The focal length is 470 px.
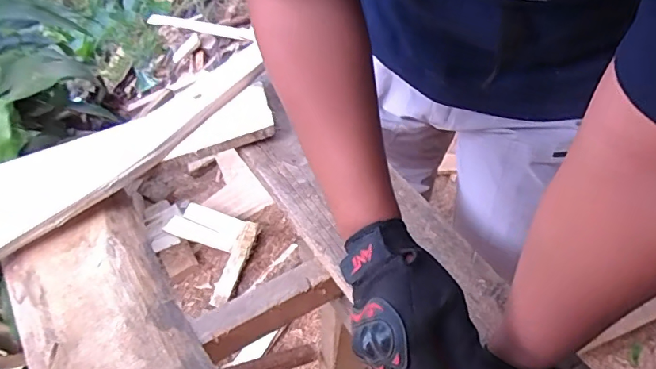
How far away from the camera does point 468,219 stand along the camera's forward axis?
66.1 centimetres

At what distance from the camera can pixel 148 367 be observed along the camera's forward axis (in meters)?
0.483

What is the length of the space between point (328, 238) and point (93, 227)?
0.303 meters

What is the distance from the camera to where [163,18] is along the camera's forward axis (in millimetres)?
2391

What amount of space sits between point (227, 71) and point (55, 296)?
1.540 meters

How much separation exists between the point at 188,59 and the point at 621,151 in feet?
6.759

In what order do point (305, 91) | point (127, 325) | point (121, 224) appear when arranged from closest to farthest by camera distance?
point (305, 91), point (127, 325), point (121, 224)

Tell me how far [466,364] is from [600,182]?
0.551ft

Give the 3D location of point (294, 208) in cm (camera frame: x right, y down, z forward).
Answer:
(-4.3, 3.0, 60.2)

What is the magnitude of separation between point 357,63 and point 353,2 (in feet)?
0.161

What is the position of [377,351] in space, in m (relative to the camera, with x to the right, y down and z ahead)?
(0.038, 0.127, 0.360)

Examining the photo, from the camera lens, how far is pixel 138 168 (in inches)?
23.76

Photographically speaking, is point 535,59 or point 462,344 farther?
point 535,59

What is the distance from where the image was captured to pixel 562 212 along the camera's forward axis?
1.022 ft

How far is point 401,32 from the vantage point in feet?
1.806

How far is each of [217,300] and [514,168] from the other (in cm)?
87.9

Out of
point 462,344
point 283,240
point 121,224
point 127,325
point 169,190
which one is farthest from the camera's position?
point 169,190

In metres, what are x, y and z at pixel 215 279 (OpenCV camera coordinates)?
(-0.302, 0.254, 1.262)

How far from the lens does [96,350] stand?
1.645ft

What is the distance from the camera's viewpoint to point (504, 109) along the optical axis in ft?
1.729

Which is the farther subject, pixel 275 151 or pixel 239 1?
pixel 239 1

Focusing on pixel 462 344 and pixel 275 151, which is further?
pixel 275 151

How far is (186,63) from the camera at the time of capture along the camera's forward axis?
6.759 feet
